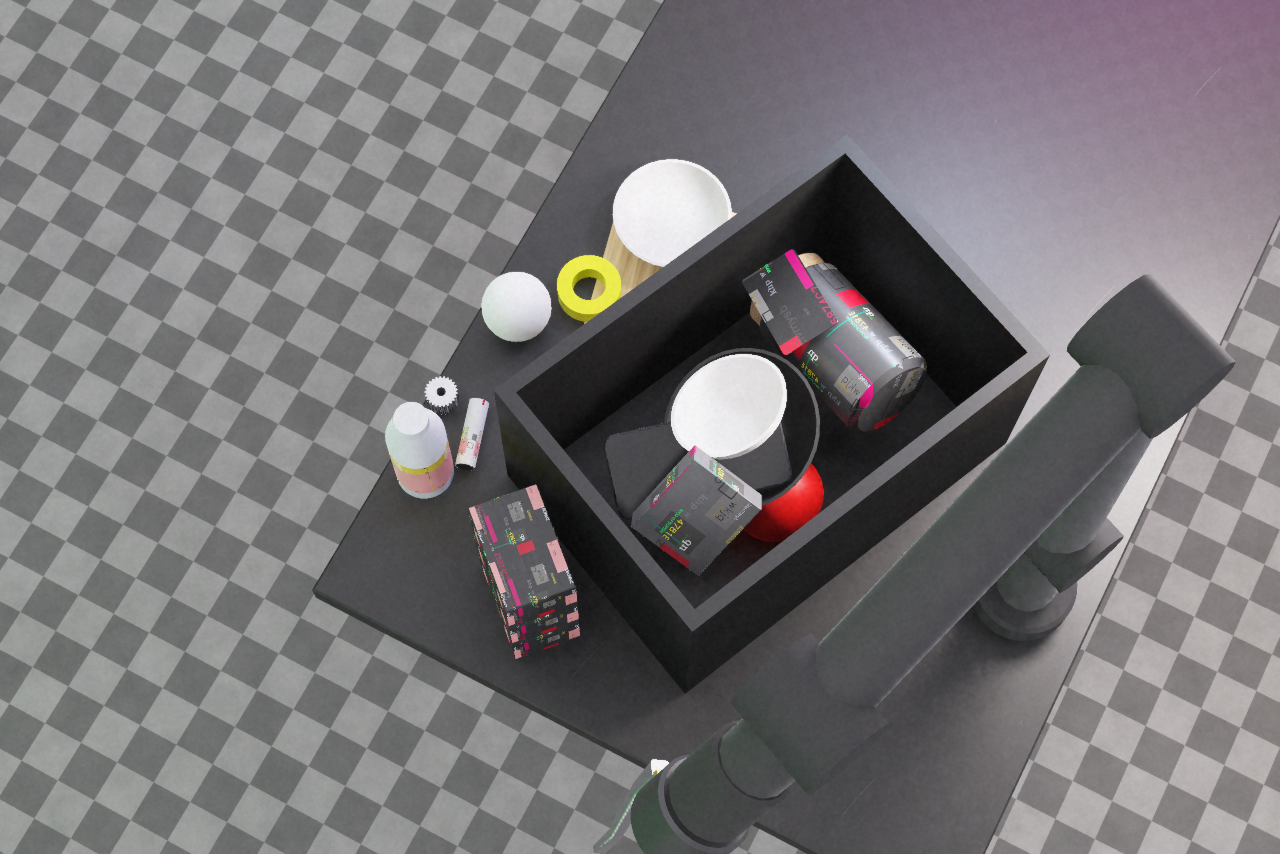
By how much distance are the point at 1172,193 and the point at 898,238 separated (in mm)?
366

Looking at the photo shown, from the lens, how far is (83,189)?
3.010 metres

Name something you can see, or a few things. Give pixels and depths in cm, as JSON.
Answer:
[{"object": "box", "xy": [526, 571], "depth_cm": 176.6}, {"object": "card", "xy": [789, 302], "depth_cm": 185.0}]

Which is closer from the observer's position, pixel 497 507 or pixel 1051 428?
pixel 1051 428

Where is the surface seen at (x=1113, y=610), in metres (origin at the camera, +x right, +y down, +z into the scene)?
(0.620, 0.240, 2.811)

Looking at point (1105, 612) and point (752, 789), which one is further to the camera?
point (1105, 612)

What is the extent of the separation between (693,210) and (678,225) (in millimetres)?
21

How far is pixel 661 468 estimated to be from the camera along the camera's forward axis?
6.030ft

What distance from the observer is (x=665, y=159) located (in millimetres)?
2079

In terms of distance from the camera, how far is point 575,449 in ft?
6.474

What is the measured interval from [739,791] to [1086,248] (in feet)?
2.797

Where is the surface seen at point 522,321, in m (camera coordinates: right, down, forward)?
(-0.107, -0.097, 1.962)

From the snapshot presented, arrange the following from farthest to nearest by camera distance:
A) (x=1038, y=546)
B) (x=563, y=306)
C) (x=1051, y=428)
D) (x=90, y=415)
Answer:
(x=90, y=415)
(x=563, y=306)
(x=1038, y=546)
(x=1051, y=428)

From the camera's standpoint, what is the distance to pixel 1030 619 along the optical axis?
74.35 inches

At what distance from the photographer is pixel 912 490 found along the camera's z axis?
6.066 ft

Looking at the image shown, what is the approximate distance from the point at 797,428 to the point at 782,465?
0.158 feet

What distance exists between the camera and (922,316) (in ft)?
6.303

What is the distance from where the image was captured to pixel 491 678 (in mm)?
1903
